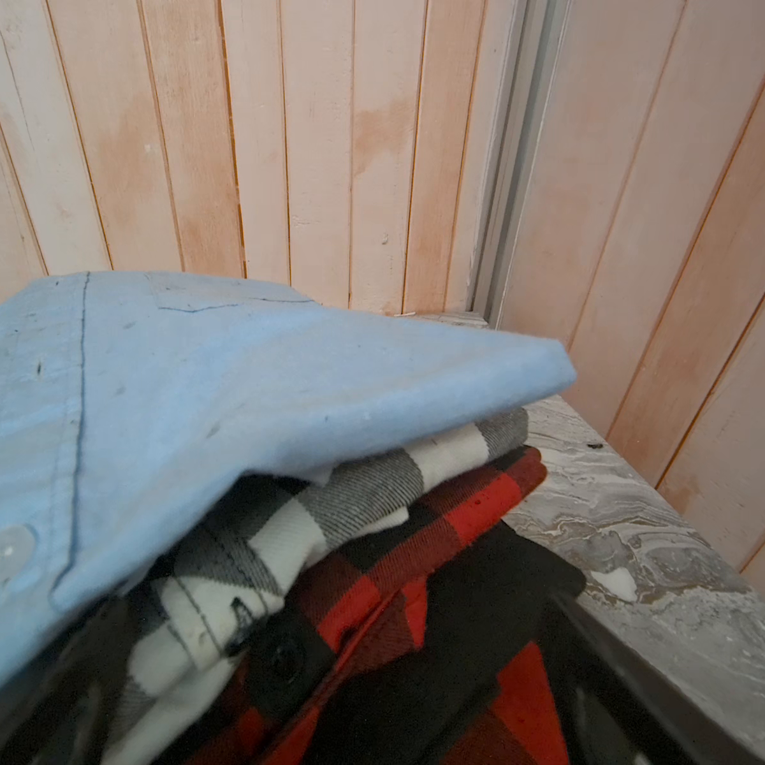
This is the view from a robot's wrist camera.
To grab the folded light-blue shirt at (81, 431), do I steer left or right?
left

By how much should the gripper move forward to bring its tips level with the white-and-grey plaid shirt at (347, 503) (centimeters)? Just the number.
3.3

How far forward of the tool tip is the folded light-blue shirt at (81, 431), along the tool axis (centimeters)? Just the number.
4.1

